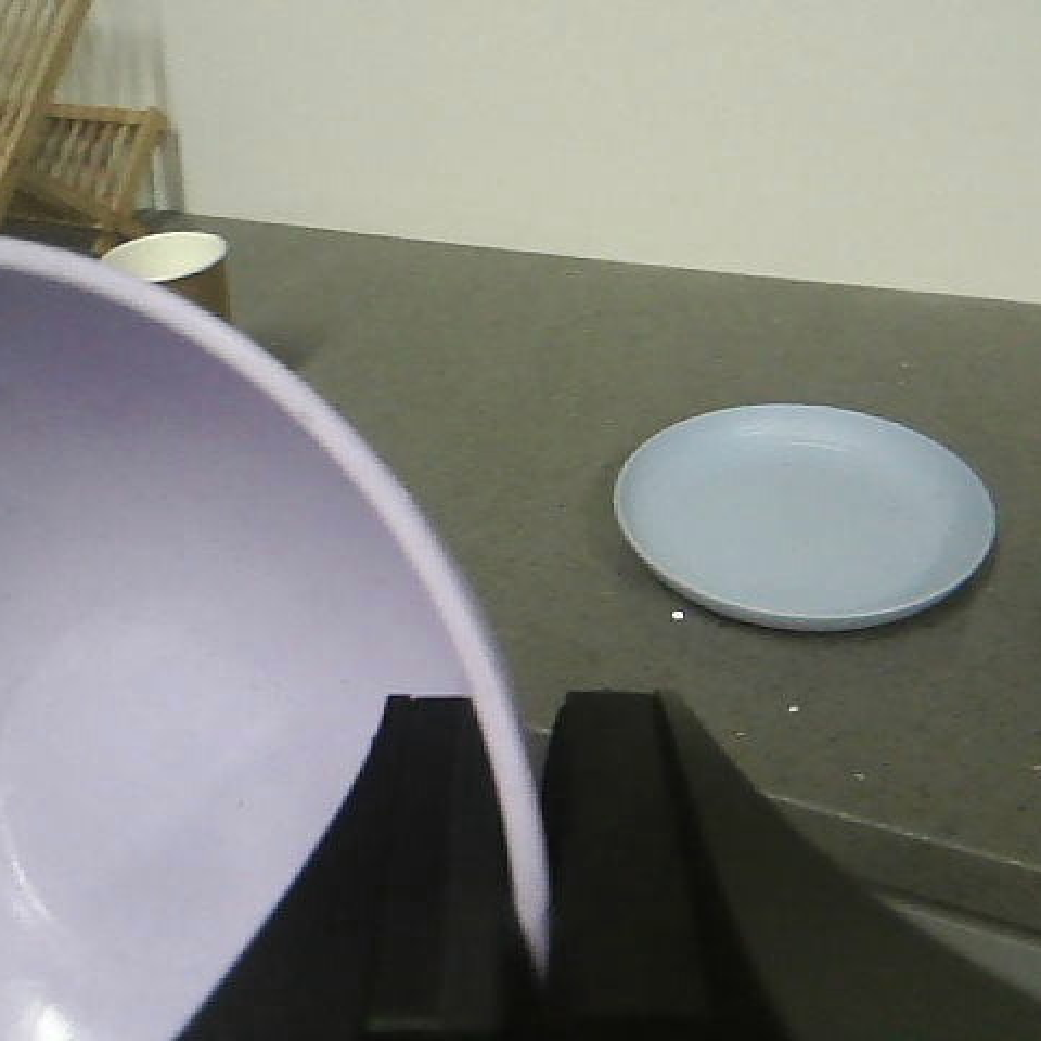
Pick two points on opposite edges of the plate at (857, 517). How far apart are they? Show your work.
Real size ≈ 22.2 cm
Edges: (617, 517), (994, 517)
Apparent size = 994 − 617 = 377 px
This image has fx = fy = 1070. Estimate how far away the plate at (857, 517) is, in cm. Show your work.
Distance from the camera = focal length × real size ÷ apparent size = 1070 × 22.2 ÷ 377 = 63.0 cm
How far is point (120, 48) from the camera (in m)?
1.142
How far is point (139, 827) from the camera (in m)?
0.173
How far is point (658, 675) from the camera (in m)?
0.582
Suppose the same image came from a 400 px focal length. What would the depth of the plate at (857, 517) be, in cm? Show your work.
Distance from the camera = focal length × real size ÷ apparent size = 400 × 22.2 ÷ 377 = 23.6 cm
